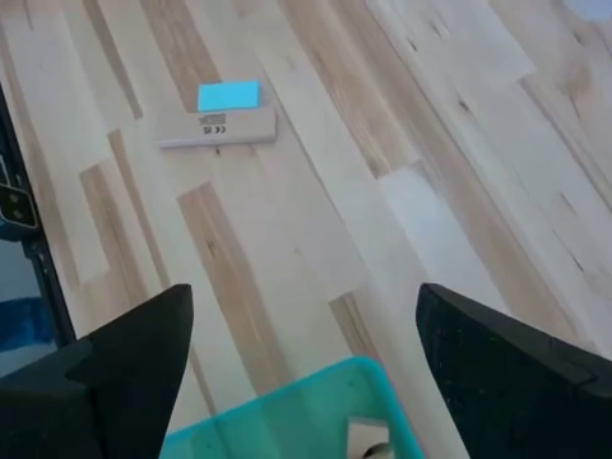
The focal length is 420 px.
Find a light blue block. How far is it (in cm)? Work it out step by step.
Location: (221, 96)
Opposite edges: (198, 98), (258, 94)
Apparent size = sqrt((258 - 198)^2 + (98 - 94)^2) = 60 px
Actual size: about 6.1 cm
Distance = focal length * actual size / apparent size = 420 * 6.1 / 60 = 42.7 cm
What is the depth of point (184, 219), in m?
0.404
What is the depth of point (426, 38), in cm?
39.8
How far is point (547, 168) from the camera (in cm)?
35.3
